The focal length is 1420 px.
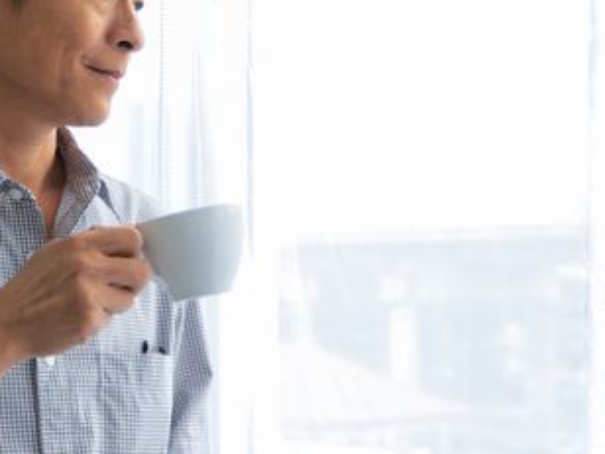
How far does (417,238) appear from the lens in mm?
1887

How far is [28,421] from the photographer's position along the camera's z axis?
4.20ft

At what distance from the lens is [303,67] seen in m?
2.01

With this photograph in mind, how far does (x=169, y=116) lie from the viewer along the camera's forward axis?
7.17 ft

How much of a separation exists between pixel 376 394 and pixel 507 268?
0.28 meters

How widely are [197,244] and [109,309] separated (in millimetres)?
84

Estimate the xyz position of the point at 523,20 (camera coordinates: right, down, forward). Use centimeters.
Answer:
(27, -25, 177)

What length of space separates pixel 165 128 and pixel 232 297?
296mm

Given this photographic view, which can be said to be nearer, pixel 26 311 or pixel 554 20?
pixel 26 311

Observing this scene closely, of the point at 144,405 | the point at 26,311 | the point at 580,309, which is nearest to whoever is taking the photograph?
the point at 26,311

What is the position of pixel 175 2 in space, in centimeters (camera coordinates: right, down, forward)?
(-19, -34, 214)

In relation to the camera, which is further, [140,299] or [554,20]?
[554,20]

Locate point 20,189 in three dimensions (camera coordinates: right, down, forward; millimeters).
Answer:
(-270, -36, 1345)

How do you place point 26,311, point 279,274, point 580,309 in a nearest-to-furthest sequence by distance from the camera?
point 26,311 < point 580,309 < point 279,274

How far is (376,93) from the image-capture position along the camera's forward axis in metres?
1.93

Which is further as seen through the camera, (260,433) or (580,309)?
(260,433)

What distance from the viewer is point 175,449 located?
150 cm

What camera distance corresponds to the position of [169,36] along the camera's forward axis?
2154 millimetres

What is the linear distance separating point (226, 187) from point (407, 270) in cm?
35

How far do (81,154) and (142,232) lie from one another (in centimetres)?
36

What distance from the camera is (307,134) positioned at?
201 cm

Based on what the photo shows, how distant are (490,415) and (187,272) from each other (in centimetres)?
82

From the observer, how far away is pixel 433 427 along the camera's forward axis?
189 centimetres
